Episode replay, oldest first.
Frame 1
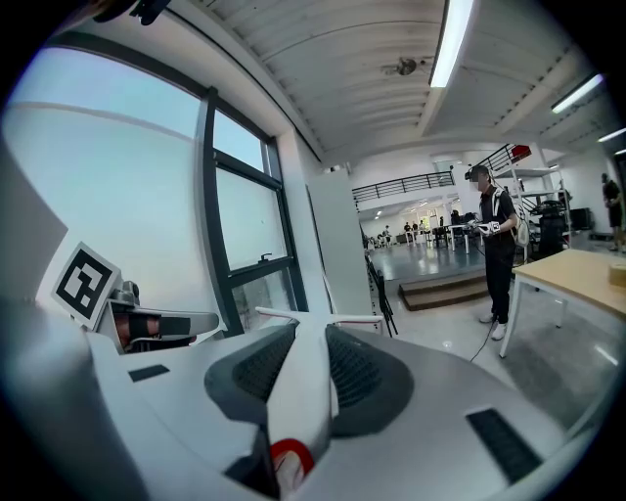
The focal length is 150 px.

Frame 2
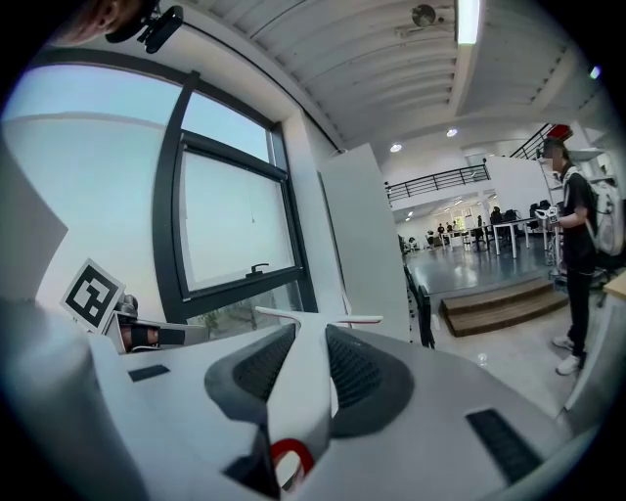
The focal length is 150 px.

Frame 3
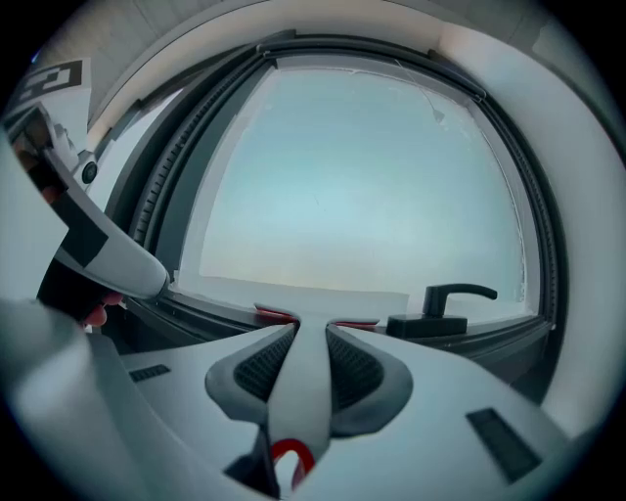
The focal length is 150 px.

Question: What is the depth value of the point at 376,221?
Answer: 0.20 meters

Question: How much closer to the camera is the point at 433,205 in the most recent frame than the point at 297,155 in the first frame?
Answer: 1.27 meters

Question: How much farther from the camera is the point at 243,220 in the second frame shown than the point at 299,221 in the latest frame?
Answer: 0.68 meters

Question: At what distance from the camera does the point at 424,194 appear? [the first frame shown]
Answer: 3.73 meters

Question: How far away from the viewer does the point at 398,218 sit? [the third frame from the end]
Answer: 4.06 meters

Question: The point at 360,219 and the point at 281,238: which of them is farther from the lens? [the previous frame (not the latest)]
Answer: the point at 281,238

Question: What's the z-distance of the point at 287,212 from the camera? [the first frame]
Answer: 1.58 meters

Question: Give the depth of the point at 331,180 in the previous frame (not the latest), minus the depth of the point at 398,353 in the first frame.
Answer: 0.97 meters

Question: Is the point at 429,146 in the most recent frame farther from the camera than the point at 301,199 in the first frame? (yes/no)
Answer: no

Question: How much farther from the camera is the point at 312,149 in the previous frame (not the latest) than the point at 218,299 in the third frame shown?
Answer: 0.94 meters

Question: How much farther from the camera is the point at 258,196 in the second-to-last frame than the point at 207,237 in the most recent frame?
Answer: 0.81 meters

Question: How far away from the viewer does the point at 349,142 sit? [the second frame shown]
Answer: 2.07 meters

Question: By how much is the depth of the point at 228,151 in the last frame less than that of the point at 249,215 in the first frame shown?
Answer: 0.93 meters

